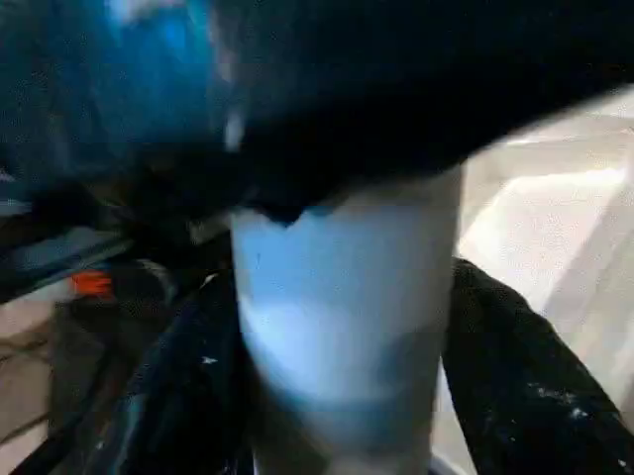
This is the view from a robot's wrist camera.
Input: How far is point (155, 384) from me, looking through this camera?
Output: 64 mm
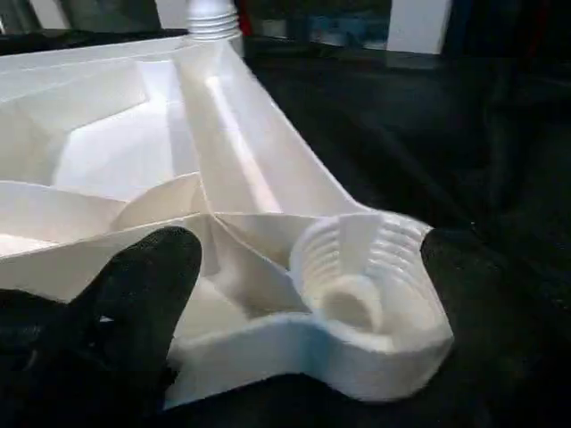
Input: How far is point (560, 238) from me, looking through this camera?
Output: 193 mm
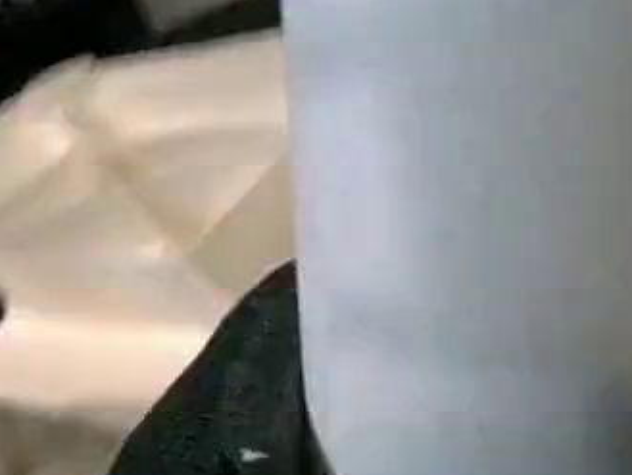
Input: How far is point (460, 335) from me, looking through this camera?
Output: 56 mm
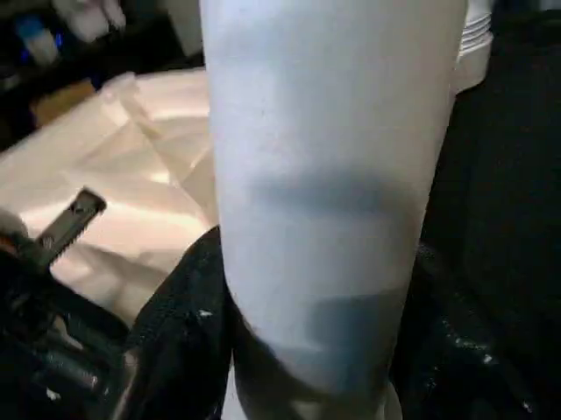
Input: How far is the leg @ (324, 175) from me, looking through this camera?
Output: 51 mm
